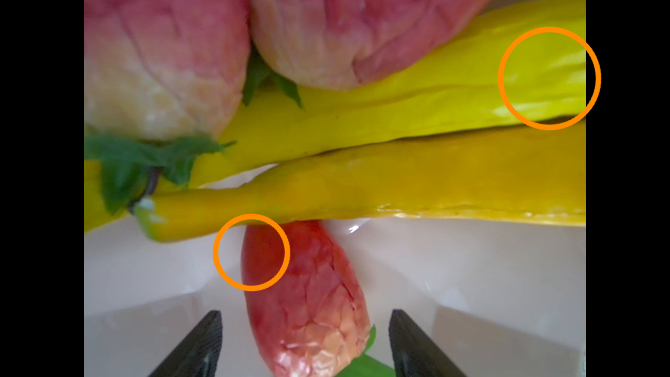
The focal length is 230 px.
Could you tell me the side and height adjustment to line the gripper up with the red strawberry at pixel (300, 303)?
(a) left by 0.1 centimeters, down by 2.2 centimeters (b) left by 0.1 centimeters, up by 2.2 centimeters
(b) left by 0.1 centimeters, up by 2.2 centimeters
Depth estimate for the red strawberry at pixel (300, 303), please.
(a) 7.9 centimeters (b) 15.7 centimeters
(a) 7.9 centimeters
